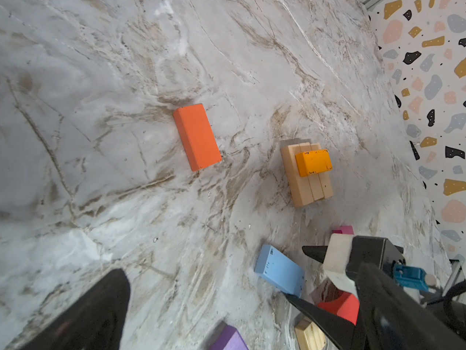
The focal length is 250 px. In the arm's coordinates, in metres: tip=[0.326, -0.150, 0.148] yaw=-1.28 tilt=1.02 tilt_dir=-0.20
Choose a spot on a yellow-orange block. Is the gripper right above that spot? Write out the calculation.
Yellow-orange block: at (313, 161)
Going straight down, the gripper lands at: (136, 268)
Error right in the image: about 0.201 m
Error up in the image: about 0.111 m
Image right, in the arm's axes = (cos(yaw), sin(yaw)) = (cos(-1.28), sin(-1.28)) = (0.287, -0.958)
Image up, in the arm's axes = (-sin(yaw), cos(yaw)) = (0.958, 0.287)
Move = error right * image right + error up * image up = 0.201 * (0.287, -0.958) + 0.111 * (0.958, 0.287) = (0.164, -0.161) m
New position = tip + move = (0.326, -0.150) + (0.164, -0.161) = (0.490, -0.311) m
Length of the move = sqrt(0.164^2 + (-0.161)^2) = 0.230 m
Lined up (within 0.02 m)? 0.230 >= 0.02, so no
